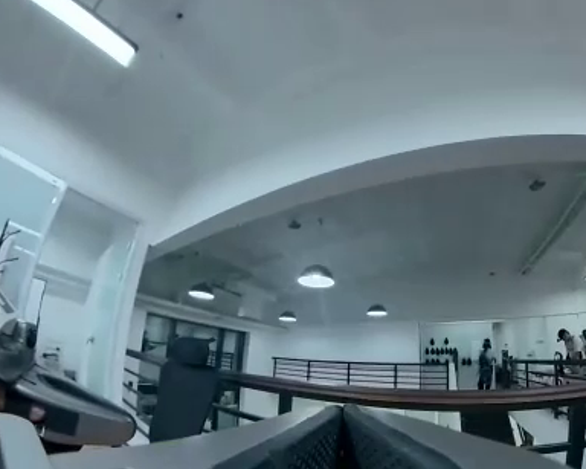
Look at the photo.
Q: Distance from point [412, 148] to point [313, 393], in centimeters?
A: Looks like 150.5 centimeters.
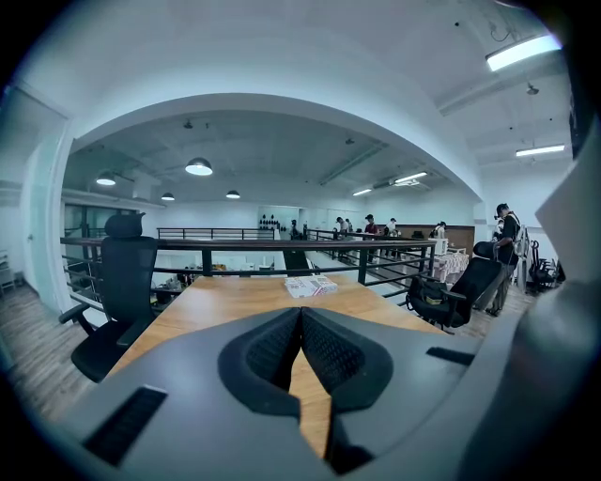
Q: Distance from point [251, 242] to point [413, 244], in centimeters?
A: Looks like 179.2 centimeters.
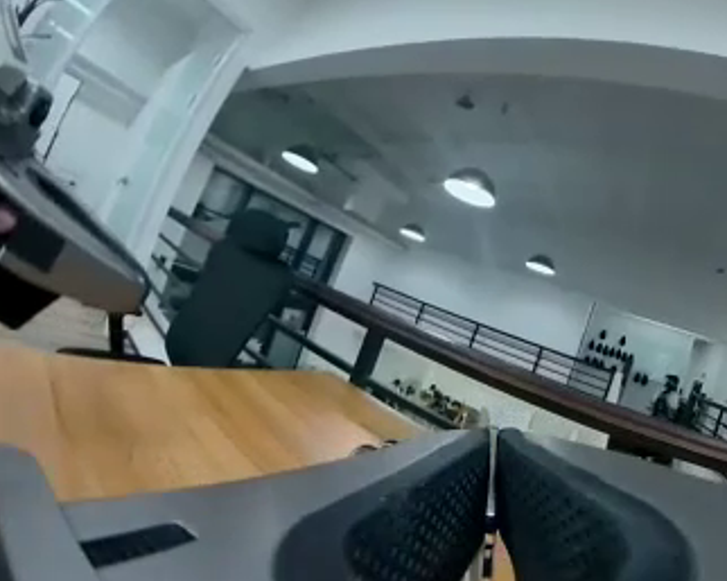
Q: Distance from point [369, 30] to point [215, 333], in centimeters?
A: Looks like 193.9 centimeters.
